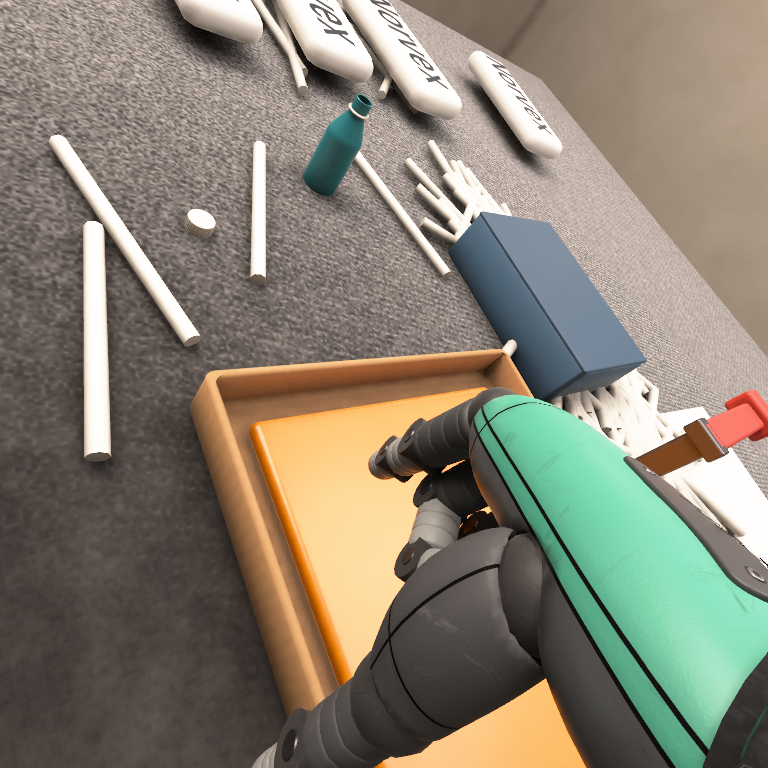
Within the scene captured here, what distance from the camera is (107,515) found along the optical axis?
333mm

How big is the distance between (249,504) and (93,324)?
188 mm

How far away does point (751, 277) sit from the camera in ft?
6.066

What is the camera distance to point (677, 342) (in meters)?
1.134

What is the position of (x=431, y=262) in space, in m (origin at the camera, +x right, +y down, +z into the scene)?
(0.069, -0.177, 0.730)

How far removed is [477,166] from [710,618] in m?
1.113

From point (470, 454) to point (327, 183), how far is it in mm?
610

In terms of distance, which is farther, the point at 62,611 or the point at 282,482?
the point at 282,482

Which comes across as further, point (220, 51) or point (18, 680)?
point (220, 51)

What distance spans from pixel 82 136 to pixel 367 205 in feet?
1.174

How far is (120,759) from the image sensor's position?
27.3cm

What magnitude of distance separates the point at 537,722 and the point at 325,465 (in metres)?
0.259

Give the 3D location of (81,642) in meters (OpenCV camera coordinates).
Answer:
(-0.175, 0.149, 0.290)

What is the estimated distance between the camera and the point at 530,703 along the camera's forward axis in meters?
0.397

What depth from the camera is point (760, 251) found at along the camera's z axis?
182.2cm

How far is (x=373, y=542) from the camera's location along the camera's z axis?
40.0 centimetres

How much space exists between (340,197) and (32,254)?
402mm

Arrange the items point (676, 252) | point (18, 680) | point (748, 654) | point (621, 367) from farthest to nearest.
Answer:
point (676, 252)
point (621, 367)
point (18, 680)
point (748, 654)

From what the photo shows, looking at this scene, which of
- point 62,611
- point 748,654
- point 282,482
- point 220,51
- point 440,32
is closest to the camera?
point 748,654

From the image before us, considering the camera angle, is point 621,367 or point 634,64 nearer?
point 621,367

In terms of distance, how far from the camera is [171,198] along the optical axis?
1.716 ft

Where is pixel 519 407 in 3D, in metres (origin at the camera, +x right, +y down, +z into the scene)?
(0.034, 0.006, 0.126)

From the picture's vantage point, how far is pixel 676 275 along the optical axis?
4.740 feet
